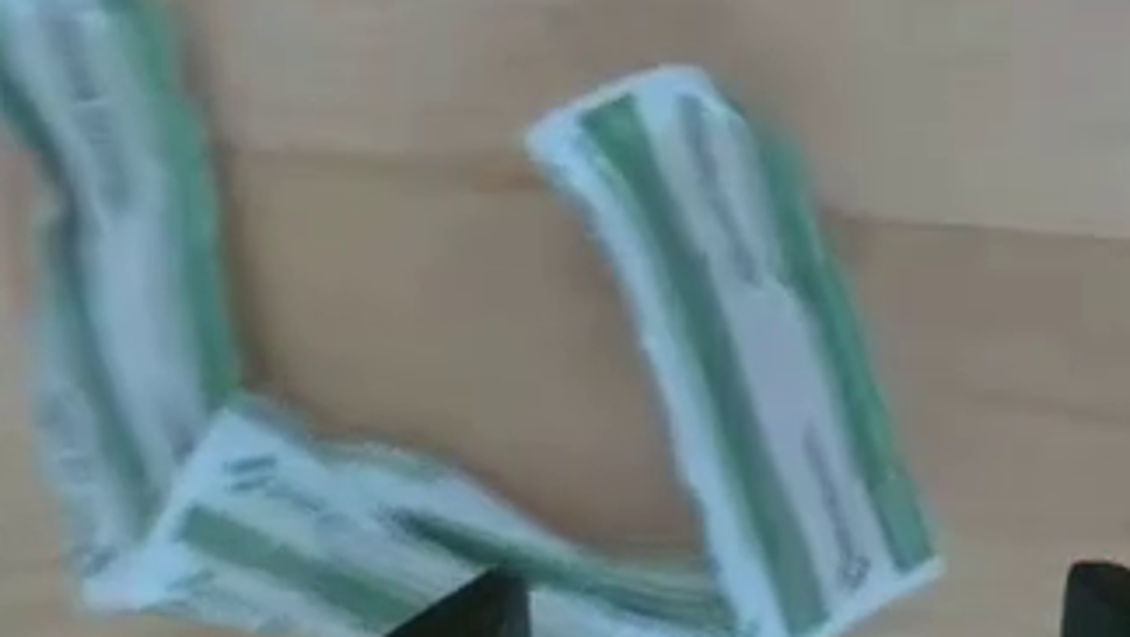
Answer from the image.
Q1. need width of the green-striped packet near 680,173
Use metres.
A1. 0.028 metres or so.

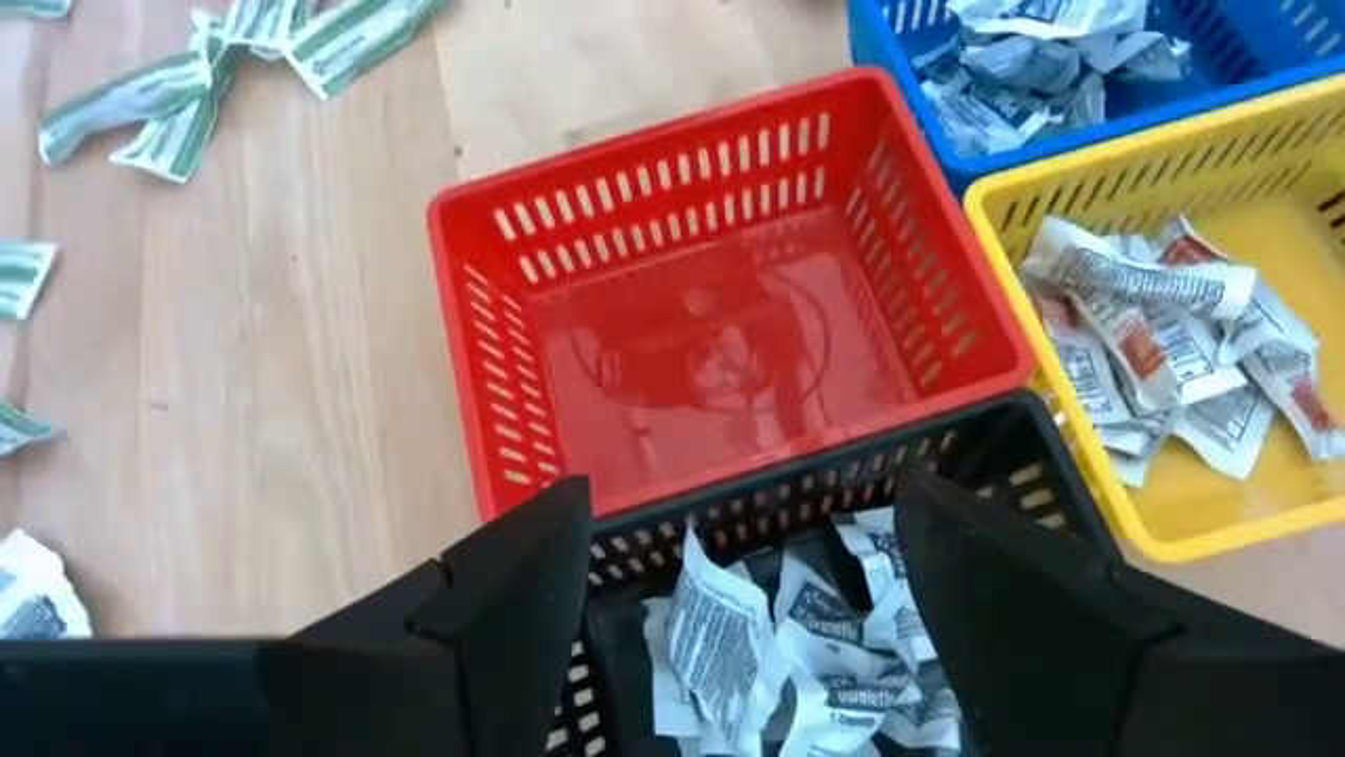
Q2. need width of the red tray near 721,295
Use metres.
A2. 0.150 metres or so.

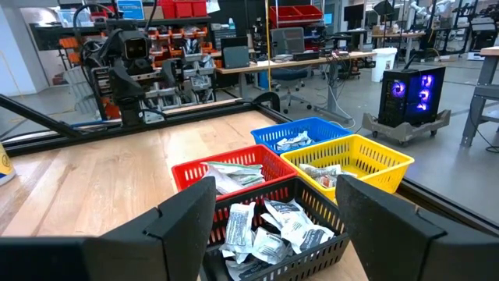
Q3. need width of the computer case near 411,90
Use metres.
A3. 0.575 metres or so.

